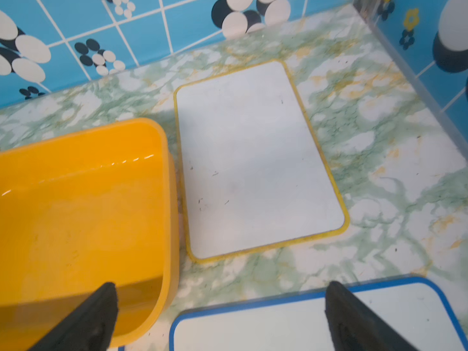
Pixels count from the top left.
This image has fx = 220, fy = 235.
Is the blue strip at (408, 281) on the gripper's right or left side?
Right
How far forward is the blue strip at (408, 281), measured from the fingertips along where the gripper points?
10 cm
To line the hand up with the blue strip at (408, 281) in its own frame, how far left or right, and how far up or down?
Right: 21 cm, down: 12 cm
